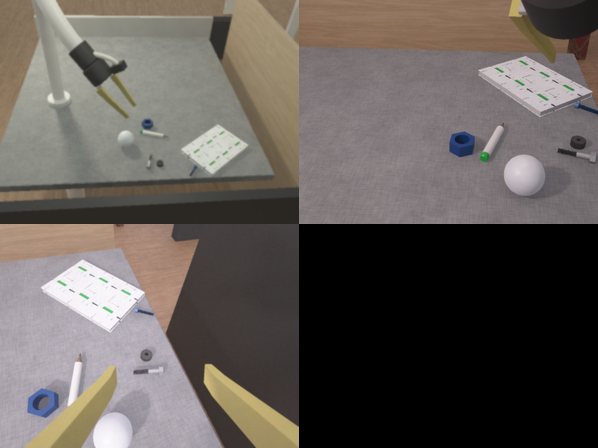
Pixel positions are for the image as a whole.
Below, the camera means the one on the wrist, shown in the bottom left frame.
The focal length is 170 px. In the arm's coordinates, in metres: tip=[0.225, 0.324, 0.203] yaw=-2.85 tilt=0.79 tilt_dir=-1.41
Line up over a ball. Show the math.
Ball: at (113, 431)
Spot straight below the gripper: (141, 410)
Gap right in the image ≈ -0.042 m
Gap up in the image ≈ -0.033 m
Image right, in the arm's axes = (cos(yaw), sin(yaw)) = (cos(-2.85), sin(-2.85)) = (-0.958, -0.287)
Image up, in the arm's axes = (-sin(yaw), cos(yaw)) = (0.287, -0.958)
Move = gap right · image right + gap up · image up = -0.042 · (-0.958, -0.287) + (-0.033) · (0.287, -0.958) = (0.031, 0.044) m
Goal = tip + move = (0.225, 0.324) + (0.031, 0.044) = (0.256, 0.368) m
Length of the move = √(0.031² + 0.044²) = 0.054 m
Lined up before the move (within 0.02 m)? 0.054 ≥ 0.02, so no
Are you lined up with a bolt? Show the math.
Bolt: at (150, 371)
Spot straight below the gripper: (141, 410)
Gap right in the image ≈ 0.014 m
Gap up in the image ≈ 0.068 m
Image right, in the arm's axes = (cos(yaw), sin(yaw)) = (cos(-2.85), sin(-2.85)) = (-0.958, -0.287)
Image up, in the arm's axes = (-sin(yaw), cos(yaw)) = (0.287, -0.958)
Move = gap right · image right + gap up · image up = 0.014 · (-0.958, -0.287) + 0.068 · (0.287, -0.958) = (0.006, -0.069) m
Goal = tip + move = (0.225, 0.324) + (0.006, -0.069) = (0.231, 0.255) m
Length of the move = √(0.006² + (-0.069)²) = 0.069 m
Lined up (within 0.02 m)? 0.069 ≥ 0.02, so no
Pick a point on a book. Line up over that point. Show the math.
Book: at (94, 294)
Spot straight below the gripper: (141, 410)
Gap right in the image ≈ -0.119 m
Gap up in the image ≈ 0.257 m
Image right, in the arm's axes = (cos(yaw), sin(yaw)) = (cos(-2.85), sin(-2.85)) = (-0.958, -0.287)
Image up, in the arm's axes = (-sin(yaw), cos(yaw)) = (0.287, -0.958)
Move = gap right · image right + gap up · image up = -0.119 · (-0.958, -0.287) + 0.257 · (0.287, -0.958) = (0.188, -0.212) m
Goal = tip + move = (0.225, 0.324) + (0.188, -0.212) = (0.413, 0.112) m
Length of the move = √(0.188² + (-0.212)²) = 0.283 m
Lined up before the move (within 0.02 m)? 0.283 ≥ 0.02, so no
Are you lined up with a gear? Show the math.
Gear: at (144, 357)
Spot straight below the gripper: (141, 410)
Gap right in the image ≈ 0.004 m
Gap up in the image ≈ 0.097 m
Image right, in the arm's axes = (cos(yaw), sin(yaw)) = (cos(-2.85), sin(-2.85)) = (-0.958, -0.287)
Image up, in the arm's axes = (-sin(yaw), cos(yaw)) = (0.287, -0.958)
Move = gap right · image right + gap up · image up = 0.004 · (-0.958, -0.287) + 0.097 · (0.287, -0.958) = (0.024, -0.094) m
Goal = tip + move = (0.225, 0.324) + (0.024, -0.094) = (0.249, 0.230) m
Length of the move = √(0.024² + (-0.094)²) = 0.097 m
Lined up (within 0.02 m)? 0.097 ≥ 0.02, so no
